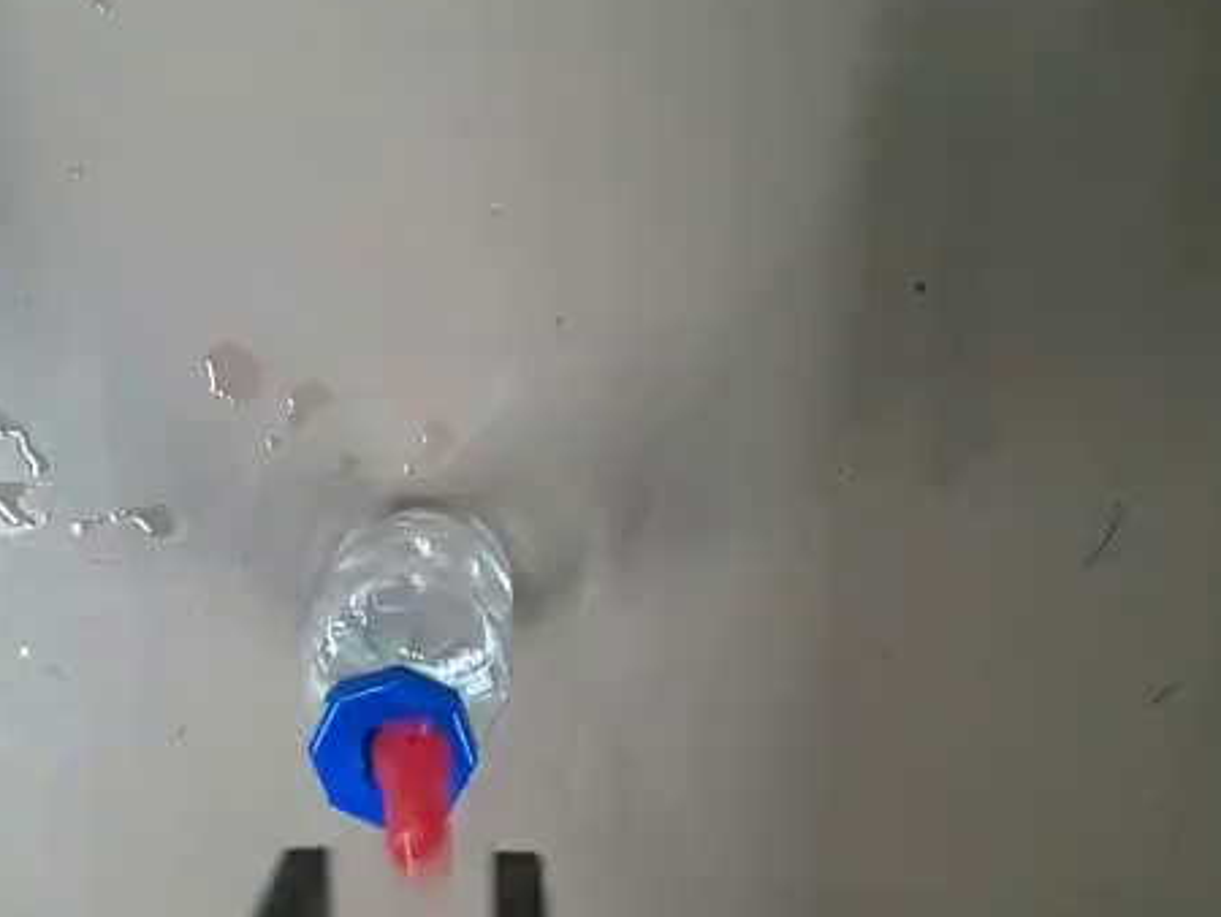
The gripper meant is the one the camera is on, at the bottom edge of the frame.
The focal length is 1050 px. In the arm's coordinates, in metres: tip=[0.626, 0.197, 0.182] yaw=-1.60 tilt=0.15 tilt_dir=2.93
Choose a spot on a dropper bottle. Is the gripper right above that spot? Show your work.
Dropper bottle: at (413, 609)
Where the gripper would land: (443, 695)
Error right in the image ~ -0.010 m
Error up in the image ~ 0.006 m
Image right, in the arm's axes = (cos(yaw), sin(yaw)) = (cos(-1.60), sin(-1.60)) = (-0.029, -1.000)
Image up, in the arm's axes = (-sin(yaw), cos(yaw)) = (1.000, -0.029)
Move = error right * image right + error up * image up = -0.010 * (-0.029, -1.000) + 0.006 * (1.000, -0.029) = (0.006, 0.010) m
Target = tip + move = (0.626, 0.197) + (0.006, 0.010) = (0.632, 0.207) m
Distance to move = sqrt(0.006**2 + 0.010**2) = 0.012 m
Lined up (within 0.02 m)? 0.012 < 0.02, so yes
